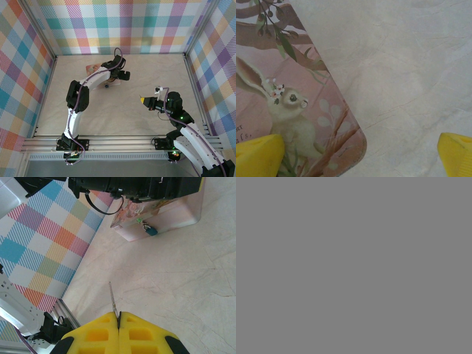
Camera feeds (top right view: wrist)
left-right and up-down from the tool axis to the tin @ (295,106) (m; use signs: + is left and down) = (+0.04, -0.02)
